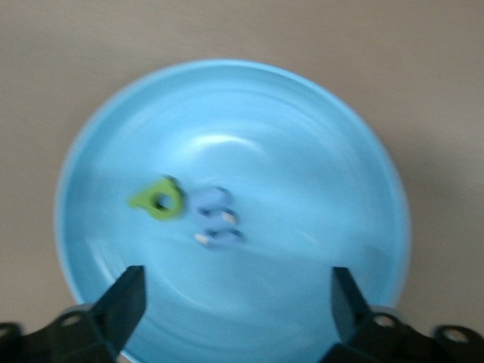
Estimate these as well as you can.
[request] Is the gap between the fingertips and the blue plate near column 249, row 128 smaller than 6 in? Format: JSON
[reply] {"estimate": true}
